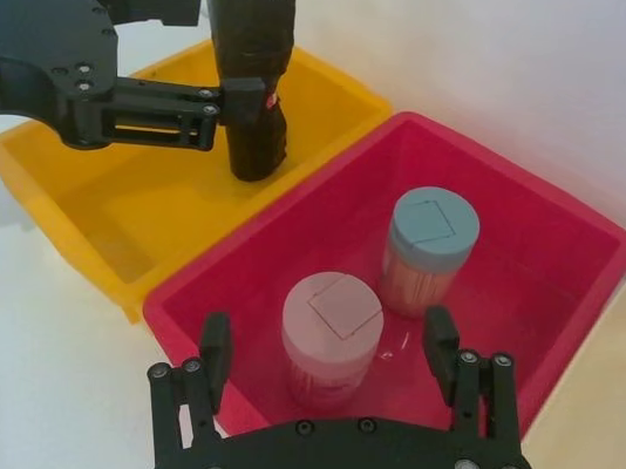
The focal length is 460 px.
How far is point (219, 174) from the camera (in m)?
0.40
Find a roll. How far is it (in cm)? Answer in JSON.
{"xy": [245, 19], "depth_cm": 27.2}
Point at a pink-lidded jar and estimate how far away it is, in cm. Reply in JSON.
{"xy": [332, 315], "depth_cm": 22.8}
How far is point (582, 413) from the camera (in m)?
0.28
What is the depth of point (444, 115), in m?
0.40
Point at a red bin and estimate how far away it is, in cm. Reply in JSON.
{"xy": [587, 252], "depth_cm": 30.2}
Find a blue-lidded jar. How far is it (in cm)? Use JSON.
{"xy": [430, 231], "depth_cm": 26.3}
